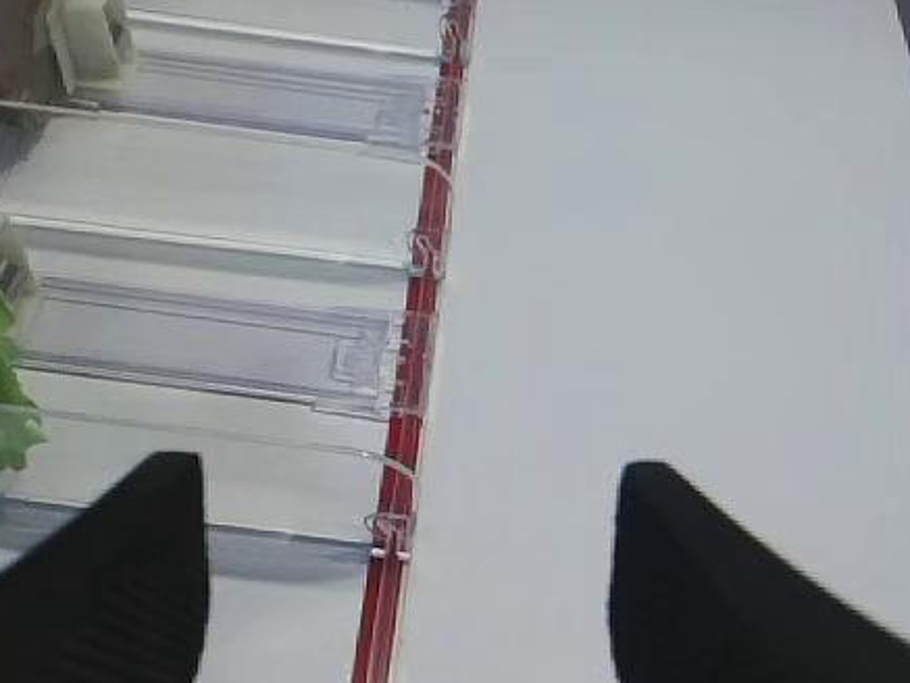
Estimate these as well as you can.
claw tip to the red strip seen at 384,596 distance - 7.0 inches
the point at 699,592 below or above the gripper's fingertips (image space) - below
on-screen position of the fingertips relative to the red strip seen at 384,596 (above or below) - above
